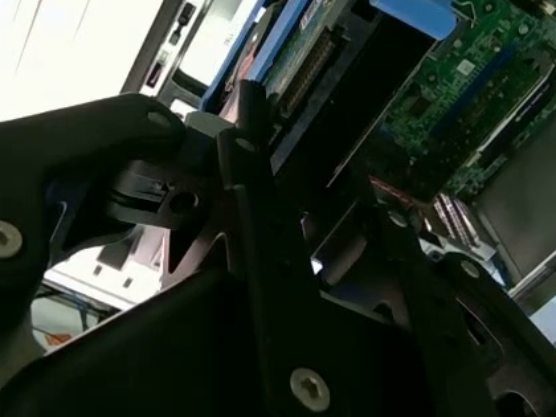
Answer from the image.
Operator: If you stretched a string from the spot at pixel column 335, row 356 straight to the spot at pixel column 31, row 221, how long would it be?
Robot: approx. 4.7 cm
Operator: Taking depth into account, what's the distance between the spot at pixel column 209, row 175 and the spot at pixel column 191, row 44?
Robot: approx. 23.4 cm
Operator: Would you say the spot at pixel column 191, row 44 is behind the spot at pixel column 448, row 54, depth-wise, from the camera's view? True or false?
Robot: false
Operator: How far away does the spot at pixel column 335, row 356 sit from the point where this was shot?
Robot: approx. 7.5 cm
Operator: Let me know the depth of the spot at pixel column 211, row 252.
Robot: approx. 9.9 cm
Operator: How far from the camera would you say the spot at pixel column 31, row 221 is?
Robot: approx. 7.3 cm
Operator: How far would I have to move to get from the spot at pixel column 448, row 54 to the spot at pixel column 294, row 334 in a straight line?
Robot: approx. 44.7 cm
Operator: Could you check which is nearer to the camera, the spot at pixel column 294, row 334 or the spot at pixel column 209, row 175?
Robot: the spot at pixel column 294, row 334
